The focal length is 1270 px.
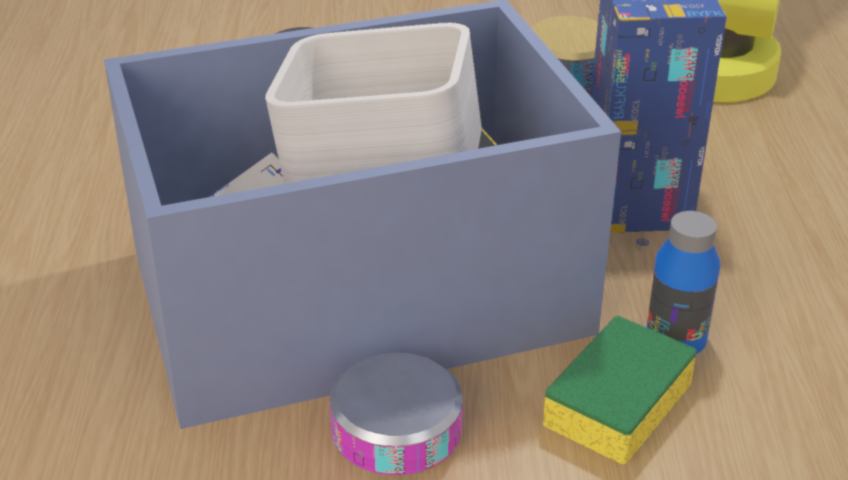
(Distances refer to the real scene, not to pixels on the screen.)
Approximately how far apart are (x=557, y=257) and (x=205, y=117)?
278mm

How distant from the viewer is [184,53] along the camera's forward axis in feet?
2.930

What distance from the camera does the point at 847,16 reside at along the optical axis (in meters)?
1.315

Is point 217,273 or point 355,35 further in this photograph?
point 355,35

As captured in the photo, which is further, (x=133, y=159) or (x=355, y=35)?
(x=355, y=35)

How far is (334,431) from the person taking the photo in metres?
0.809

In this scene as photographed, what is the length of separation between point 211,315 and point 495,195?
19.3 centimetres

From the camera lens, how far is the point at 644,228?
39.74 inches

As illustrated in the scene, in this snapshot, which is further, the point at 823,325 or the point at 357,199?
the point at 823,325

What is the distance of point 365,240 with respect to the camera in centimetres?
79.4

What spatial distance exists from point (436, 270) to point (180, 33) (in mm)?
569

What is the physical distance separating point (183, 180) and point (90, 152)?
191 millimetres

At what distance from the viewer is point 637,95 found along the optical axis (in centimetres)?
93.6

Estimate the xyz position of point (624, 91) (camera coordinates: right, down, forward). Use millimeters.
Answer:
(147, -109, 933)

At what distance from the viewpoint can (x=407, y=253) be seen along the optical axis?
81.1cm

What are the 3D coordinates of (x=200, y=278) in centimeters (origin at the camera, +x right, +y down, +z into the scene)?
(-13.5, 2.3, 77.0)

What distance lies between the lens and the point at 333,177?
768 mm
